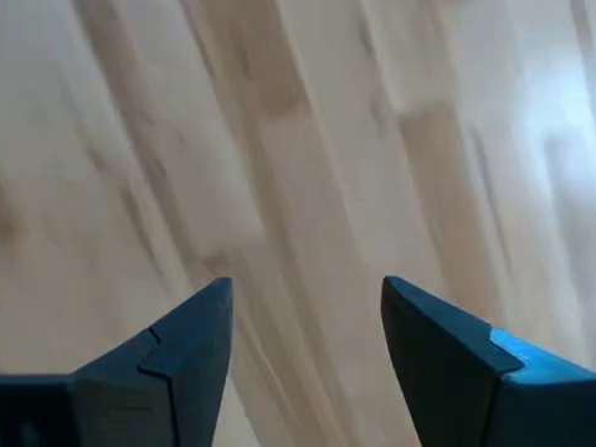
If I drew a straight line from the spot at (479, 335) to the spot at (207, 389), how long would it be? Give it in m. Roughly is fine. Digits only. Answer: 0.05
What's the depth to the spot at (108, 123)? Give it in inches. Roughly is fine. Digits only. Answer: 7
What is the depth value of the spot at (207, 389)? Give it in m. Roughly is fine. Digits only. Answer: 0.08
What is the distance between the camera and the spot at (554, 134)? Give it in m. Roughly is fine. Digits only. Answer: 0.26
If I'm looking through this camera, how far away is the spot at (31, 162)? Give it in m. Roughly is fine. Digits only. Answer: 0.17
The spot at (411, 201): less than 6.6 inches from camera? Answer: Nope.
